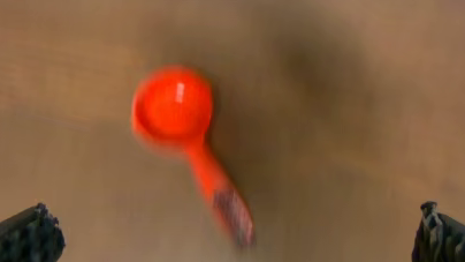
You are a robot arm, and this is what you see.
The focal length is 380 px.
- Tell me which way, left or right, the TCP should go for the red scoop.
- left
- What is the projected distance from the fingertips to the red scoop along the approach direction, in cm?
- 21.5 centimeters
